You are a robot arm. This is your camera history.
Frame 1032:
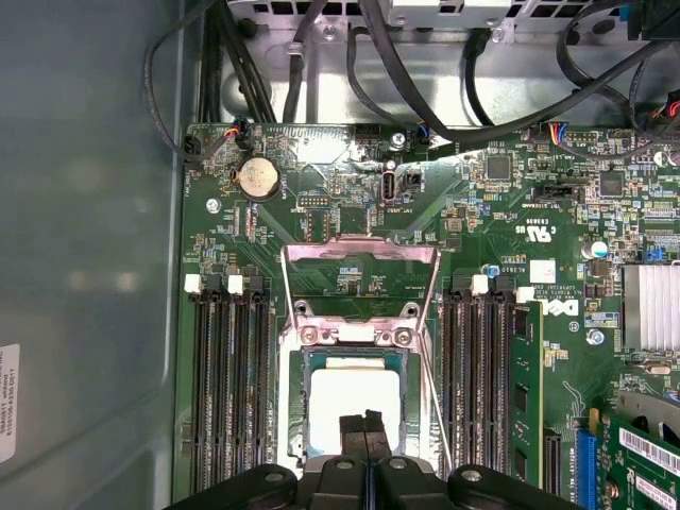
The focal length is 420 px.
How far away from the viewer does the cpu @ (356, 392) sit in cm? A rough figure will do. approx. 20 cm
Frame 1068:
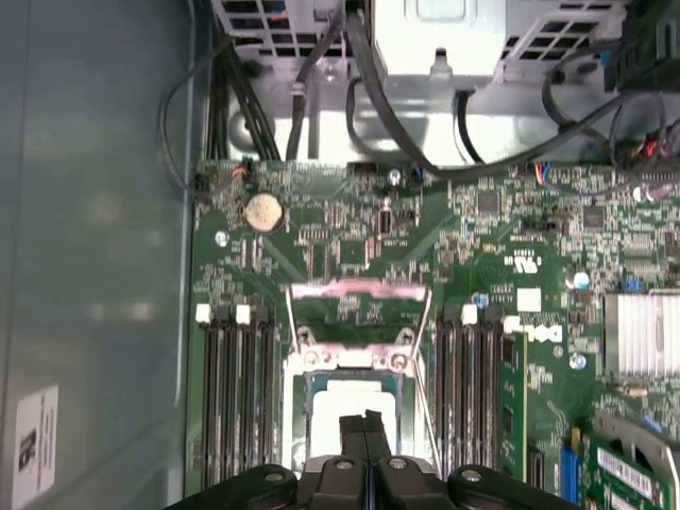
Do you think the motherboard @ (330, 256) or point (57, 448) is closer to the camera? point (57, 448)
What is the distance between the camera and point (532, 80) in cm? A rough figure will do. approx. 25 cm
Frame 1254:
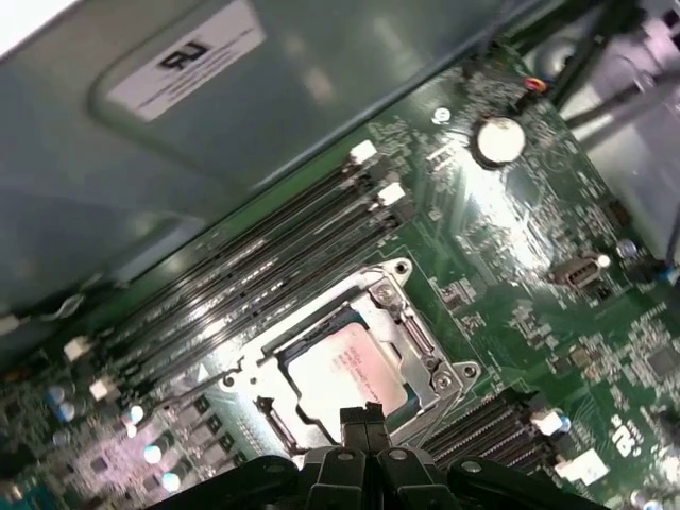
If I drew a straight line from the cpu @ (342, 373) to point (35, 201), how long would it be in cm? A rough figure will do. approx. 13 cm
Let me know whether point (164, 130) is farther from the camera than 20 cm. no
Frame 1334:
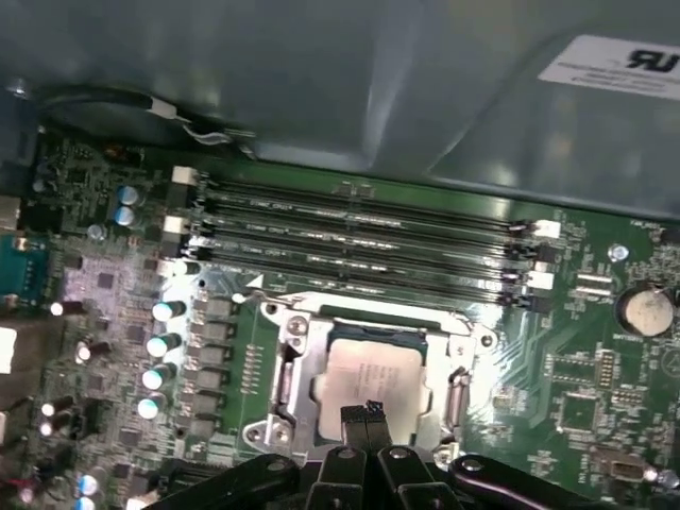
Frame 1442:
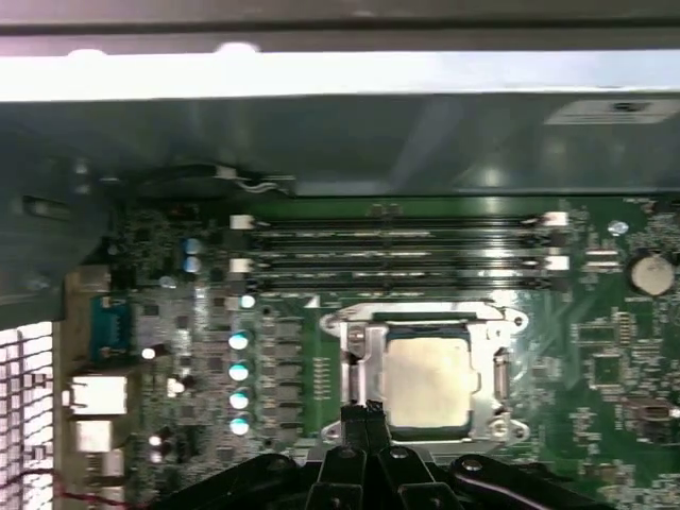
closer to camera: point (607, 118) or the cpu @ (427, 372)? point (607, 118)
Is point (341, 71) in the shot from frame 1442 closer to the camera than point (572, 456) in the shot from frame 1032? yes
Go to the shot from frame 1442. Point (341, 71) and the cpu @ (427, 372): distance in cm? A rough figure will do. approx. 17 cm
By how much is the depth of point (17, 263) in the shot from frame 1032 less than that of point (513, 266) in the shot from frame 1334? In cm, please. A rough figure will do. 7 cm
